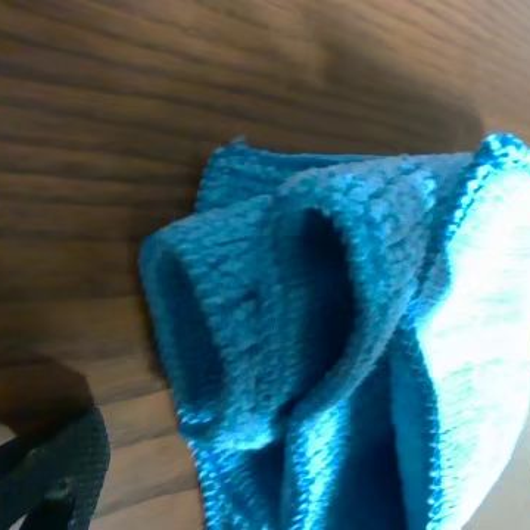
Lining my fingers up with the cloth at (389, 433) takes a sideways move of 17 millimetres to the right.
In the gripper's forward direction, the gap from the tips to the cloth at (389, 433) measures 12 millimetres.
